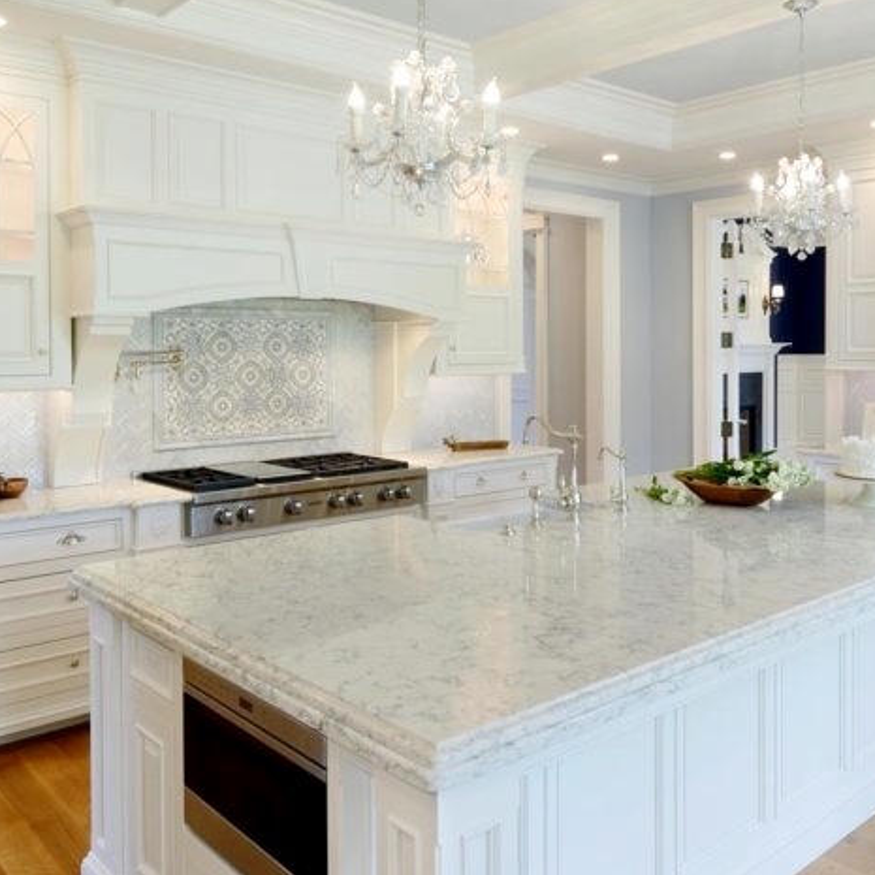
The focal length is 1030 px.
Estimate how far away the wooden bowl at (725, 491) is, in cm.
327.0
